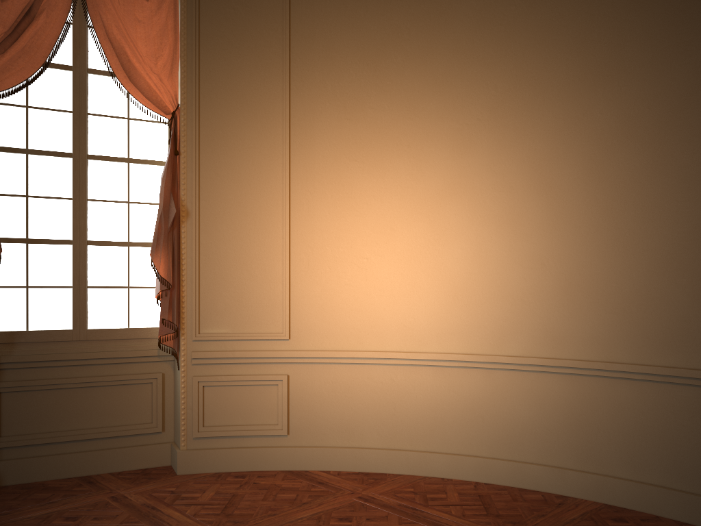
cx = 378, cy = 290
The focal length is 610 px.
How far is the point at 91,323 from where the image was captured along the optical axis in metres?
4.40

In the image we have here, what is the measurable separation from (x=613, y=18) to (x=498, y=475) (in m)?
3.07

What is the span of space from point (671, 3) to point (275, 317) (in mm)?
3268

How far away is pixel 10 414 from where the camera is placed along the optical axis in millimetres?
4180

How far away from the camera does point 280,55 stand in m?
4.52

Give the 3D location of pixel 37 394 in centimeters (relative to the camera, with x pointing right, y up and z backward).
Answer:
(-239, -72, -425)

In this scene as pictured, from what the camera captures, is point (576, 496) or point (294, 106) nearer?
point (576, 496)

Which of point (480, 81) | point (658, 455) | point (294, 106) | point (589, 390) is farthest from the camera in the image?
point (294, 106)

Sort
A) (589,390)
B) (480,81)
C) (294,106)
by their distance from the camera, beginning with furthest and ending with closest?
(294,106) > (480,81) > (589,390)

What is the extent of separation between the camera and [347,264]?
4.50 m

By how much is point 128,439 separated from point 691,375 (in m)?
3.85

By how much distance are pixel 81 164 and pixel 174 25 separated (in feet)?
3.97

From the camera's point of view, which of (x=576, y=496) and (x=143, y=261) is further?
(x=143, y=261)

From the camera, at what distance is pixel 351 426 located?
14.8 feet

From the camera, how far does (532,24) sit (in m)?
4.09

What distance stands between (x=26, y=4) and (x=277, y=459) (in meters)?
3.54

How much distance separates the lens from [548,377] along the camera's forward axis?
4.04m

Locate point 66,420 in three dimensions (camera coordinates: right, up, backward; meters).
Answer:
(-2.23, -0.92, -4.33)

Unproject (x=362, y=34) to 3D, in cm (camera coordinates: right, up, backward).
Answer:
(-12, 189, -448)

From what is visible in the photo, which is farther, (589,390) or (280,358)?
(280,358)

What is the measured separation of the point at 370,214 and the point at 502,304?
3.82 feet

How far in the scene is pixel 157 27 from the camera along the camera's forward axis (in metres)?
4.40

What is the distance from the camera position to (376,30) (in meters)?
4.47
